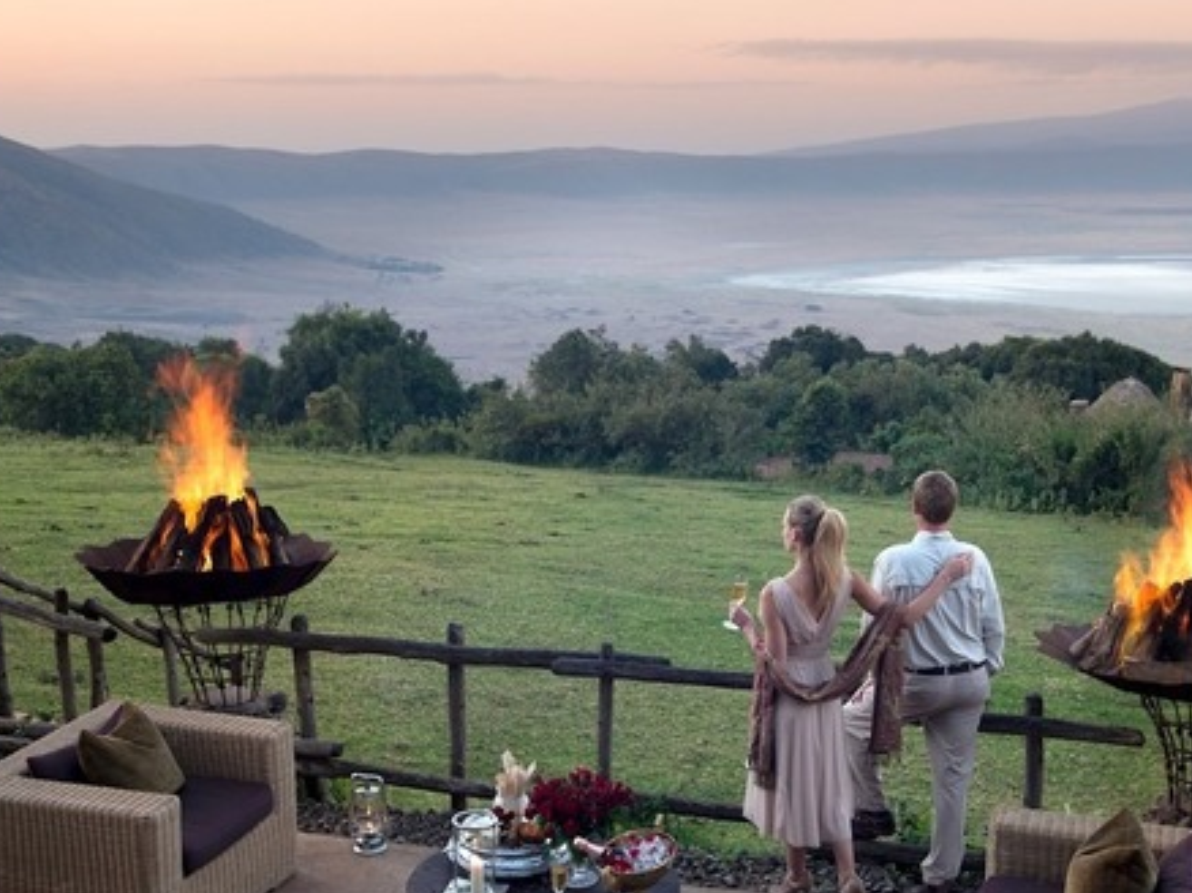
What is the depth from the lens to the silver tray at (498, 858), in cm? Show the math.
Opposite edges: (445, 858), (548, 866)
Physical span across the view ~ 39.2 cm
Apparent span = sqrt((548 - 445)**2 + (866 - 858)**2) = 103 px
Focal length ~ 1440 px
Distance from the camera = focal length * physical span / apparent span = 1440 * 39.2 / 103 = 548.0 cm
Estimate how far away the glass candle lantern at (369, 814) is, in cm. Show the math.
Opposite edges: (369, 772), (369, 856)
Physical span across the view ~ 40.3 cm
Apparent span = 856 - 772 = 84 px
Distance from the camera = focal length * physical span / apparent span = 1440 * 40.3 / 84 = 690.9 cm
